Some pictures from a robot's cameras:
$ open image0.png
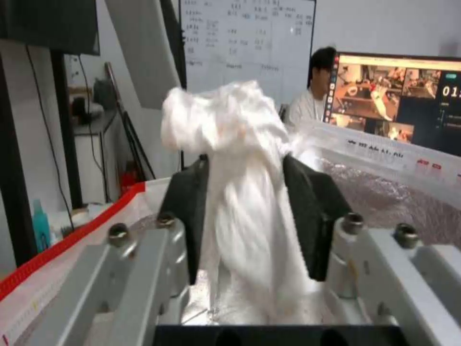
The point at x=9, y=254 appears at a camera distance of 0.7 meters.
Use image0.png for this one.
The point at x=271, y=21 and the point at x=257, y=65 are 0.4 meters apart.
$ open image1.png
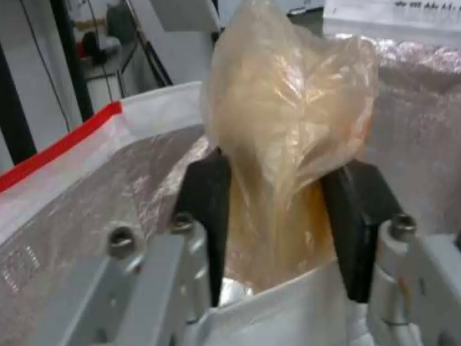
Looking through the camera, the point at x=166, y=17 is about 1.8 meters away.
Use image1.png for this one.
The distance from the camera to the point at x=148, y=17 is 2.6 meters.
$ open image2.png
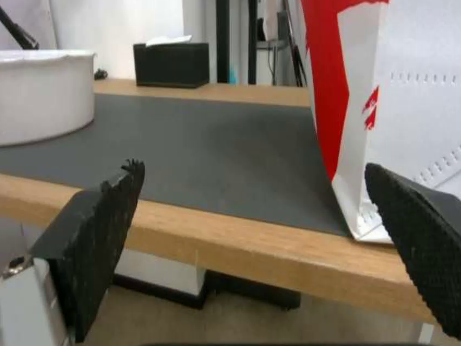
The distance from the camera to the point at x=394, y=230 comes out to 0.1 meters.
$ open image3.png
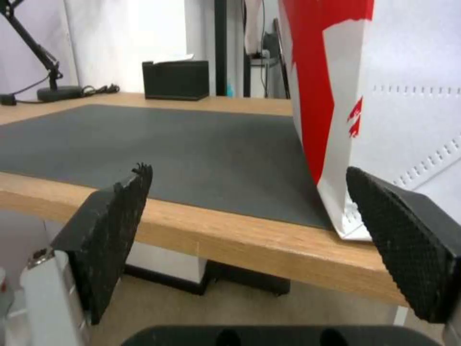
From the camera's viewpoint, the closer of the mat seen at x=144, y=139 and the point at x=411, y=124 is the point at x=411, y=124.
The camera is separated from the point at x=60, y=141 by 0.5 meters.
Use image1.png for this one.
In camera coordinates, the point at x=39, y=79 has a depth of 1.0 meters.
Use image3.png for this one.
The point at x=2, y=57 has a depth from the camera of 1.1 meters.
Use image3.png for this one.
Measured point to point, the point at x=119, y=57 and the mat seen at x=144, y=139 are 0.7 meters apart.
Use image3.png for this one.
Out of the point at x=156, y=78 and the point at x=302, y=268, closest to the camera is the point at x=302, y=268.
